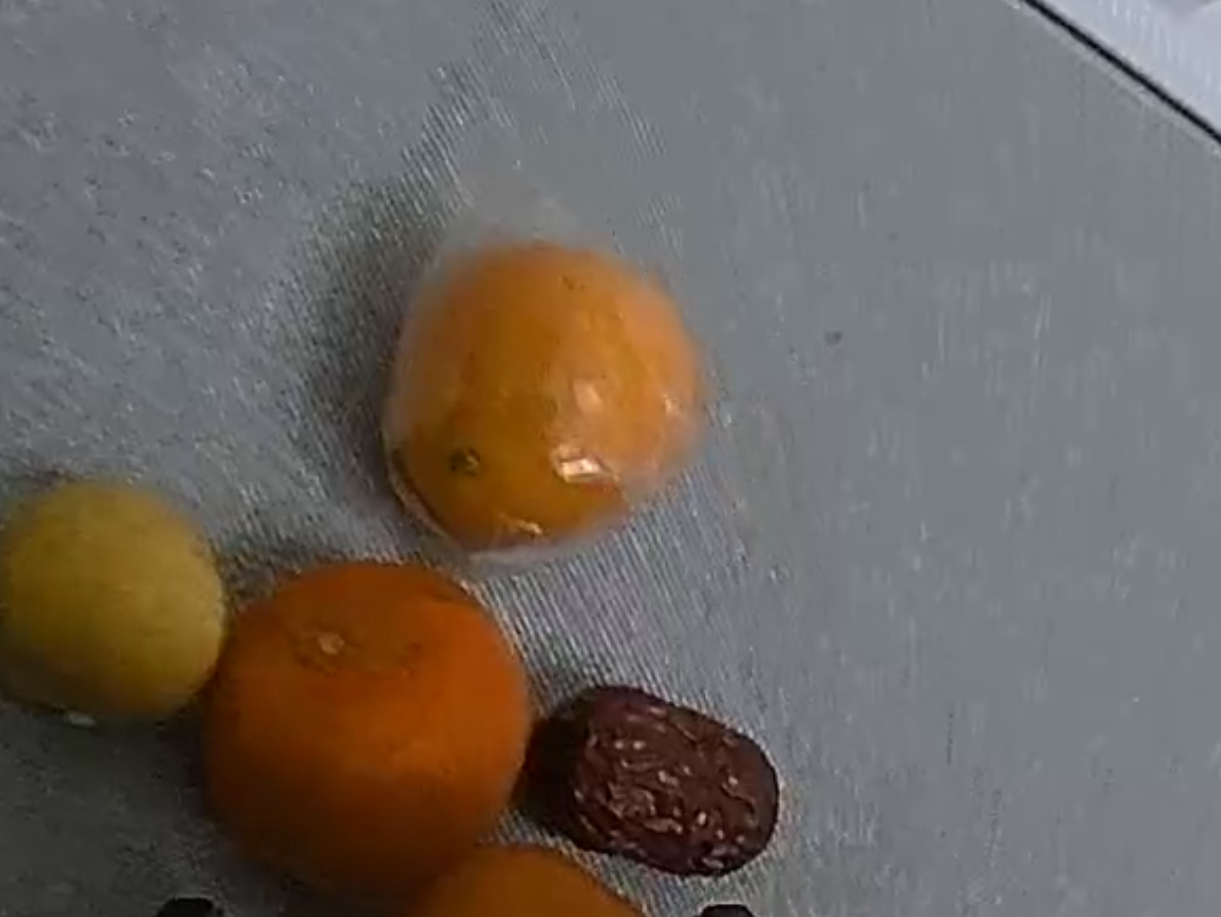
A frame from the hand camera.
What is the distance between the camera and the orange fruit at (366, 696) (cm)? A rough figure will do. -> 17 cm.
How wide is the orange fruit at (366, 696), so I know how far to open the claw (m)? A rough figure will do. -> 0.04 m.
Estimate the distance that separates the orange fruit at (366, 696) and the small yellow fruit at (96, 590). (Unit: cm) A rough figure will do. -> 3 cm.
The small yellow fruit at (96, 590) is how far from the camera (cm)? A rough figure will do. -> 16 cm.
